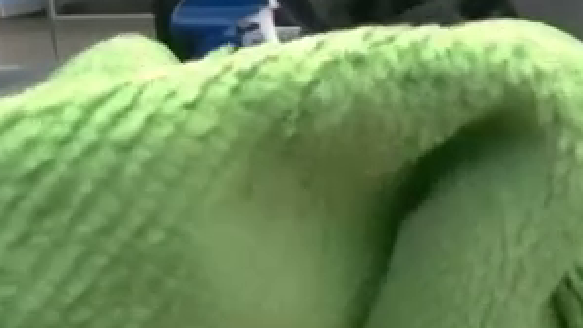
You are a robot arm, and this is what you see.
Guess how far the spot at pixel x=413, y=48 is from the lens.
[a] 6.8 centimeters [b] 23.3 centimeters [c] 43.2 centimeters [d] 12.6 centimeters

a

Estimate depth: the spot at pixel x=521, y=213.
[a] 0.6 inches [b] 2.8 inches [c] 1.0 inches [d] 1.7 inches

b

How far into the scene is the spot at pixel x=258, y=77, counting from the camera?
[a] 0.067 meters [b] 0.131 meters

a

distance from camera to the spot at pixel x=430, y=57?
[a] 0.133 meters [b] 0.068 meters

b

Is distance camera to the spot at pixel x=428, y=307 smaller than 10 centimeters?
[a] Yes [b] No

a

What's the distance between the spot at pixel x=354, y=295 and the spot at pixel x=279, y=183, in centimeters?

2.0 centimeters

